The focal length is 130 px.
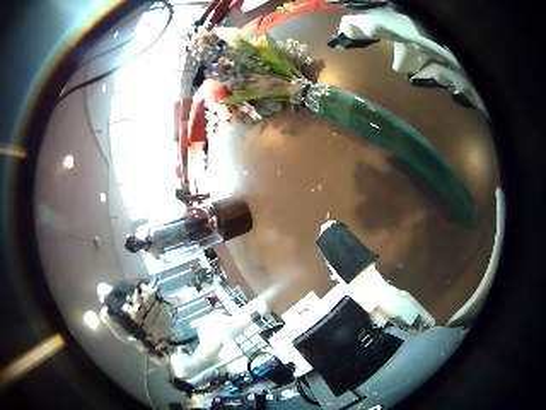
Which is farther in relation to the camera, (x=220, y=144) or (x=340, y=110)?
(x=220, y=144)

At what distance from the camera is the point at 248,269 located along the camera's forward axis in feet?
1.597

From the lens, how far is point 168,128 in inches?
134.82

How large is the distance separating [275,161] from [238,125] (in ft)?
0.583

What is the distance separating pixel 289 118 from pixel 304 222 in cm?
18.8

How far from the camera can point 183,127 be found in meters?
1.887

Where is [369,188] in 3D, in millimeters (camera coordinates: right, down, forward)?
(127, -16, 134)

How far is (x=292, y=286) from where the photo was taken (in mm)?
293

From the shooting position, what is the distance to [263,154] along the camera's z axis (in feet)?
0.885

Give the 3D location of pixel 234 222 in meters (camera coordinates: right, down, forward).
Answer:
(-0.087, 0.055, 0.329)

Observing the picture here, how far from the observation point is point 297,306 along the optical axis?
217 mm

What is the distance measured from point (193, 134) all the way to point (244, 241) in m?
1.528

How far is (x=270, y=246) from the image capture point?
1.080 feet

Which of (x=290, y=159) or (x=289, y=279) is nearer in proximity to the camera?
(x=290, y=159)

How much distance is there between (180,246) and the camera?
0.250 metres

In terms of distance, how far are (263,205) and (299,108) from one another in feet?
0.715

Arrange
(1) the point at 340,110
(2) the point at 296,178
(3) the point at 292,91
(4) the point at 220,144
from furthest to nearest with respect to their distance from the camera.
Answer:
1. (4) the point at 220,144
2. (2) the point at 296,178
3. (3) the point at 292,91
4. (1) the point at 340,110

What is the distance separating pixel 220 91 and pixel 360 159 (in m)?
0.254

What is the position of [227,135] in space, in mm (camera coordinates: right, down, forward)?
(-127, -209, 371)

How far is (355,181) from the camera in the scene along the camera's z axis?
14.6 cm

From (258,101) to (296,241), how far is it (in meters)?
0.270

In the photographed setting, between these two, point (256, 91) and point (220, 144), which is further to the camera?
point (220, 144)

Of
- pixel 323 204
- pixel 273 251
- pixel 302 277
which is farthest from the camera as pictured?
pixel 273 251
